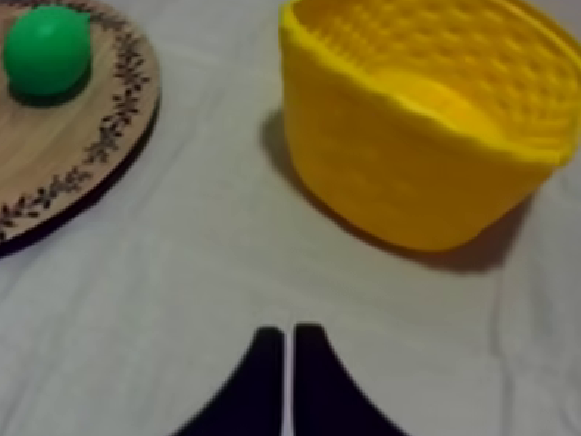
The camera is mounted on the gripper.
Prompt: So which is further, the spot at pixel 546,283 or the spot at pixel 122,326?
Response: the spot at pixel 546,283

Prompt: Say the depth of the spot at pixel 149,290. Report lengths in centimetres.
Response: around 29.4 cm

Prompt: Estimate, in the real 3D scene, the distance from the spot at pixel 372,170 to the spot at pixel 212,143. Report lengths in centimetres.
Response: around 12.1 cm

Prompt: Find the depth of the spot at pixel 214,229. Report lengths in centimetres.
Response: around 33.0 cm

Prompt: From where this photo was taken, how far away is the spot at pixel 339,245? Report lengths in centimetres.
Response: around 33.9 cm

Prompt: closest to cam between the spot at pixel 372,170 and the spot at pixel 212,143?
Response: the spot at pixel 372,170

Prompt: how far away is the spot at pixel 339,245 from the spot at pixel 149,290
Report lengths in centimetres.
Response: around 11.5 cm

